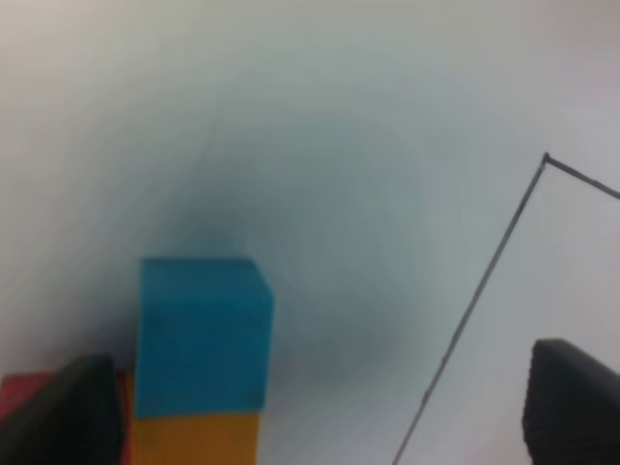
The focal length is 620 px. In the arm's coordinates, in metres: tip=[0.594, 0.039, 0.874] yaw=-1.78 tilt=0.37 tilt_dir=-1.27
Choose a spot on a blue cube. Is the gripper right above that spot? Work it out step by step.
Blue cube: at (202, 334)
Going straight down, the gripper lands at: (208, 258)
Offset right in the picture ≈ -0.008 m
Offset up in the picture ≈ -0.013 m
Picture right, in the arm's axes = (cos(yaw), sin(yaw)) = (cos(-1.78), sin(-1.78)) = (-0.208, -0.978)
Picture up, in the arm's axes = (-sin(yaw), cos(yaw)) = (0.978, -0.208)
Move = offset right × picture right + offset up × picture up = -0.008 × (-0.208, -0.978) + (-0.013) × (0.978, -0.208) = (-0.011, 0.011) m
New position = tip + move = (0.594, 0.039) + (-0.011, 0.011) = (0.583, 0.050) m
Distance to move = √((-0.011)² + 0.011²) = 0.016 m
Lined up (within 0.02 m)? 0.016 < 0.02, so yes
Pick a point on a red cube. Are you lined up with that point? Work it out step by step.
Red cube: at (13, 394)
Going straight down, the gripper lands at: (208, 258)
Offset right in the picture ≈ -0.060 m
Offset up in the picture ≈ -0.039 m
Picture right, in the arm's axes = (cos(yaw), sin(yaw)) = (cos(-1.78), sin(-1.78)) = (-0.208, -0.978)
Picture up, in the arm's axes = (-sin(yaw), cos(yaw)) = (0.978, -0.208)
Move = offset right × picture right + offset up × picture up = -0.060 × (-0.208, -0.978) + (-0.039) × (0.978, -0.208) = (-0.026, 0.067) m
New position = tip + move = (0.594, 0.039) + (-0.026, 0.067) = (0.568, 0.106) m
Distance to move = √((-0.026)² + 0.067²) = 0.072 m
Lined up (within 0.02 m)? 0.072 ≥ 0.02, so no
